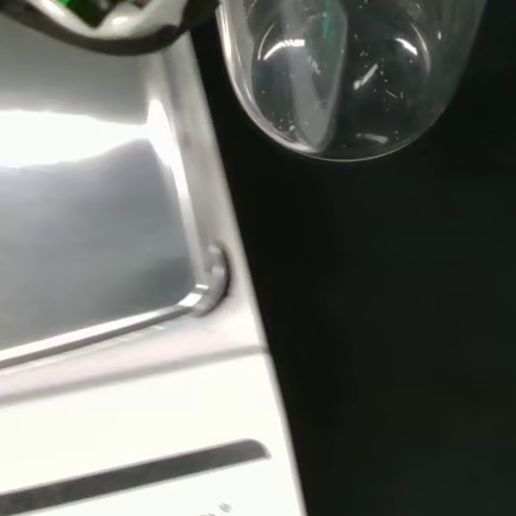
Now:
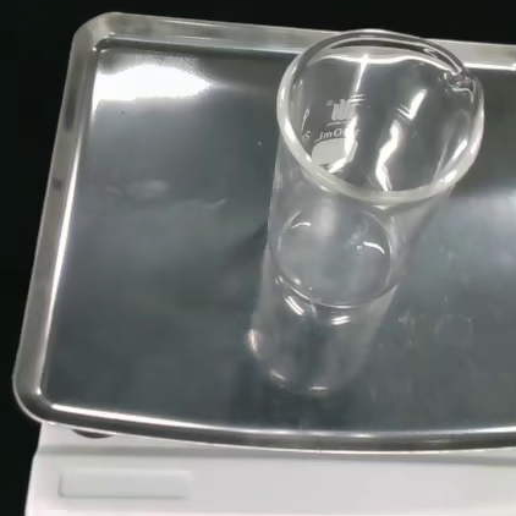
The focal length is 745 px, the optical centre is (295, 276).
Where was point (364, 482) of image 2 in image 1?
out of view
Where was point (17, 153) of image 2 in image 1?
out of view
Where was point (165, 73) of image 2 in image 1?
out of view
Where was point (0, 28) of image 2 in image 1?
out of view
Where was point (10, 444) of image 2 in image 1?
out of view
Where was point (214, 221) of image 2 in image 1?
out of view
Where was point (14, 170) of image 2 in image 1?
out of view
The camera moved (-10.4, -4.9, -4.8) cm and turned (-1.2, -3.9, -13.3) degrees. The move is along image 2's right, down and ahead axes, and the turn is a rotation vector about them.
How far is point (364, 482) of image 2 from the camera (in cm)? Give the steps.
Same point in image 1: out of view, so can't triangulate
Depth by eye ~ 24.4 cm
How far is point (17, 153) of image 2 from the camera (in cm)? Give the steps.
Same point in image 1: out of view, so can't triangulate
Depth by eye ~ 34.2 cm
